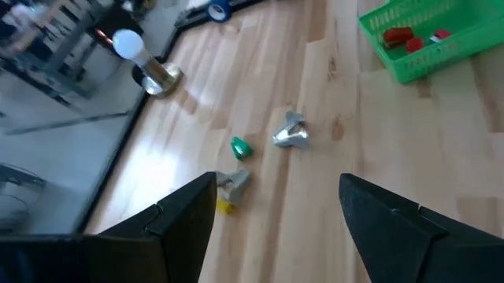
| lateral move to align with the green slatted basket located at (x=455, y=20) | Right: 26.7cm. |
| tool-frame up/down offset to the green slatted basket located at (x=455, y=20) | Up: 9.6cm. |
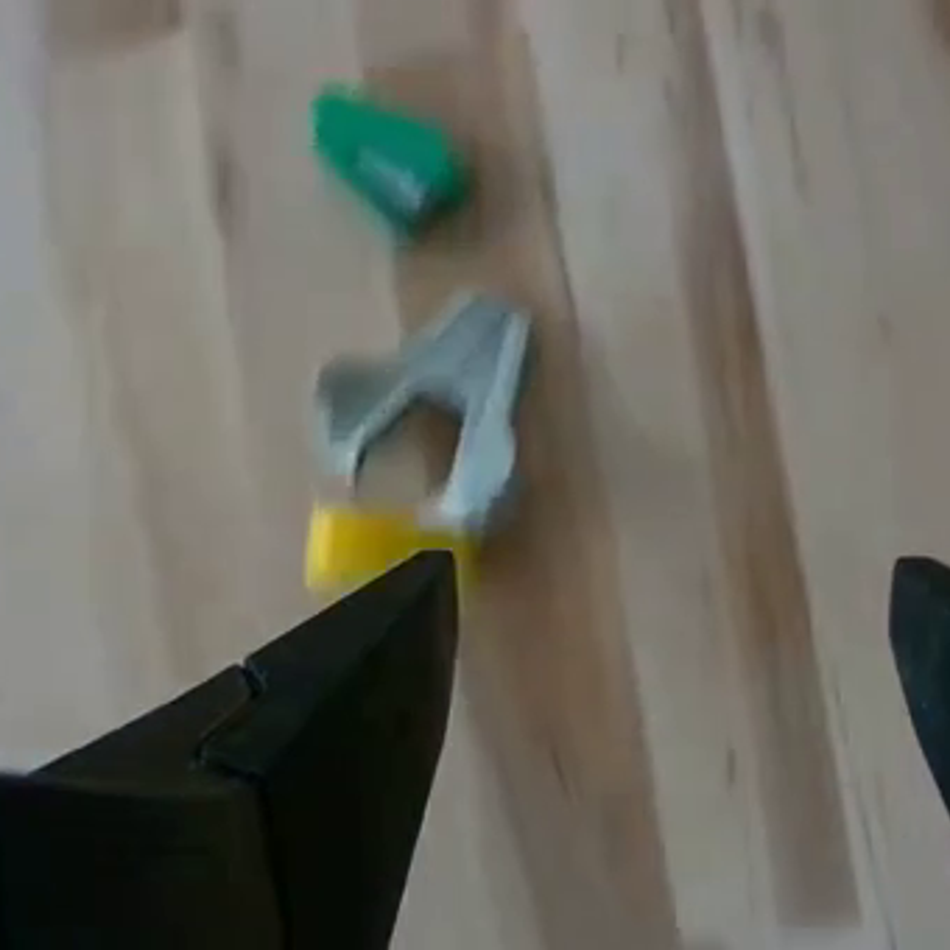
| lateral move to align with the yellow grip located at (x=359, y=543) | Left: 6.2cm. |
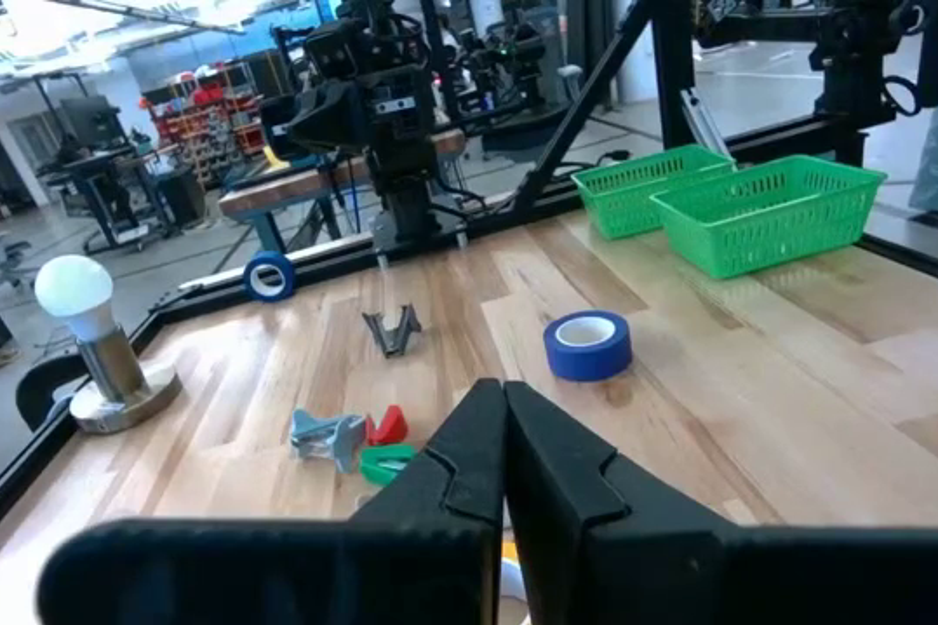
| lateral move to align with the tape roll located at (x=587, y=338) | Right: 9.4cm. |
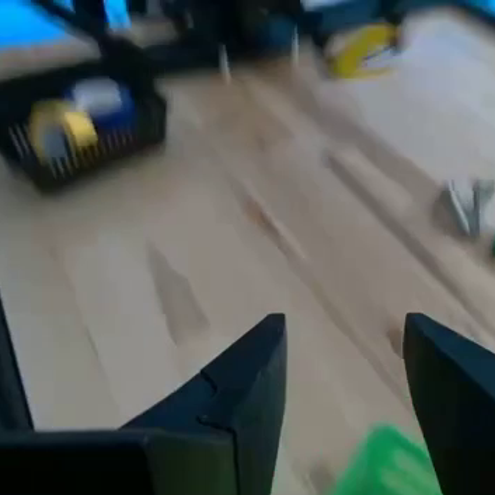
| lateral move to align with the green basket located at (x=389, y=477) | Right: 3.5cm. |
